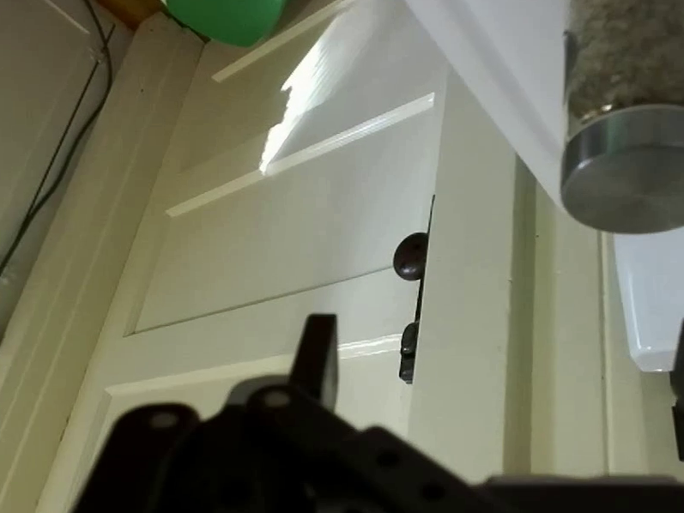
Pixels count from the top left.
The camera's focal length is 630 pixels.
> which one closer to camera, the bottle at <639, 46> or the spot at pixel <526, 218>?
the bottle at <639, 46>
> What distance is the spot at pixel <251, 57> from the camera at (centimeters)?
137.7 centimeters
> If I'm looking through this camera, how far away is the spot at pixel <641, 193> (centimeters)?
16.7 centimeters
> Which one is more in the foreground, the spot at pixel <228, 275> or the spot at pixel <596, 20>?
the spot at pixel <596, 20>
